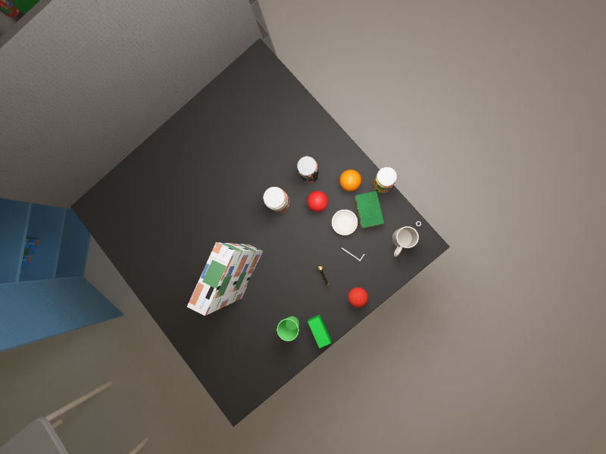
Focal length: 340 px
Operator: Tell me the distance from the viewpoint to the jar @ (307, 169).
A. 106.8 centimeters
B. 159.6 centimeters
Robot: A. 106.8 centimeters
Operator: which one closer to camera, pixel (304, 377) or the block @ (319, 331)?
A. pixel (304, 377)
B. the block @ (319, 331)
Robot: B. the block @ (319, 331)
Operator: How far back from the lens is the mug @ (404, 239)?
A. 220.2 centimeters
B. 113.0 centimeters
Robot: B. 113.0 centimeters
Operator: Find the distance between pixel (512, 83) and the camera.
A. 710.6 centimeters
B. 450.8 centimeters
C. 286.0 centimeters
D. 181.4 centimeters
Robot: D. 181.4 centimeters
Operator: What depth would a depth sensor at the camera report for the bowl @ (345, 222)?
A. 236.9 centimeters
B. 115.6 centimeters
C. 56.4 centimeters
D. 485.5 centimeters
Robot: B. 115.6 centimeters
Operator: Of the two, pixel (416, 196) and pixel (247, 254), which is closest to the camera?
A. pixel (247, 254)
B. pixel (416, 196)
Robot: A. pixel (247, 254)
